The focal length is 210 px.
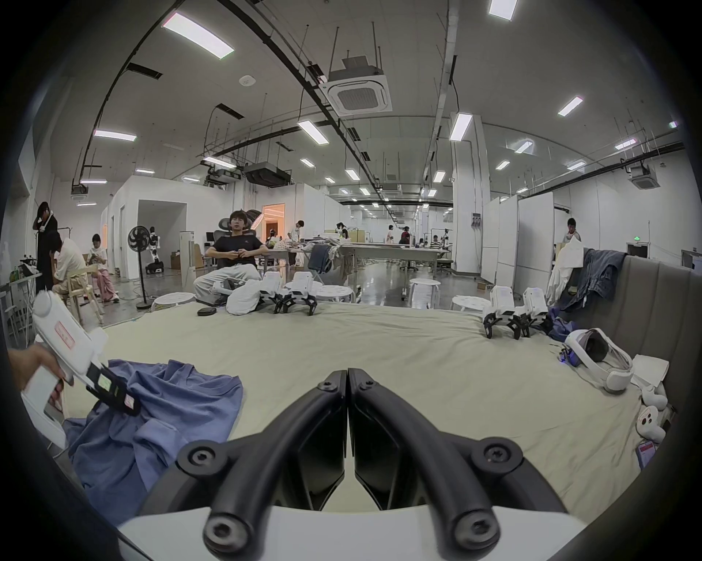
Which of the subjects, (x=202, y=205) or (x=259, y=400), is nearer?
(x=259, y=400)

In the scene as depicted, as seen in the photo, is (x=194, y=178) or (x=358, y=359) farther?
(x=194, y=178)

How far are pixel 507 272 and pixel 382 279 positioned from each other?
110.20 inches

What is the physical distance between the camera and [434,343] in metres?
0.617

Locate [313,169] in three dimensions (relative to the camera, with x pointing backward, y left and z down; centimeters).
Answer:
(-722.1, 146.0, -430.9)

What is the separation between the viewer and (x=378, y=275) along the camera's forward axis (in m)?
5.450

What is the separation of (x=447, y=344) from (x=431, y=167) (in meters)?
7.635

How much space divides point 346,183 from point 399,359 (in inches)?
315.75

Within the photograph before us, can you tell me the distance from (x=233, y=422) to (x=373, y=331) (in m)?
0.537

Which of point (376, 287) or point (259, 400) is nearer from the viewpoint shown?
point (259, 400)

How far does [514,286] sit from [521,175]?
5.541m

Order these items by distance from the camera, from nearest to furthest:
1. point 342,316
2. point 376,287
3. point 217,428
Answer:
point 217,428 → point 342,316 → point 376,287

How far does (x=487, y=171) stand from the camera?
15.228 ft

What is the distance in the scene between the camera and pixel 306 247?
2418 millimetres

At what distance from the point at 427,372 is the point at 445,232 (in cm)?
687.7

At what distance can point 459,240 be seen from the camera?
5.338 meters

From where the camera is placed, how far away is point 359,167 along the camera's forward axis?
712.6cm

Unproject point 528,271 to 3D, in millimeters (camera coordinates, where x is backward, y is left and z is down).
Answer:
(-2683, -2985, -153)

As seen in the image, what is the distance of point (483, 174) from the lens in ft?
15.456

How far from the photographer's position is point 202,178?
19.349 feet

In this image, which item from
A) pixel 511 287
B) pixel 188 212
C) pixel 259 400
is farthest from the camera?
pixel 188 212

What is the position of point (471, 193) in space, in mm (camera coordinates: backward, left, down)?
(-4967, -3427, -2517)

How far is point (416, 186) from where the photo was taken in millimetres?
7033
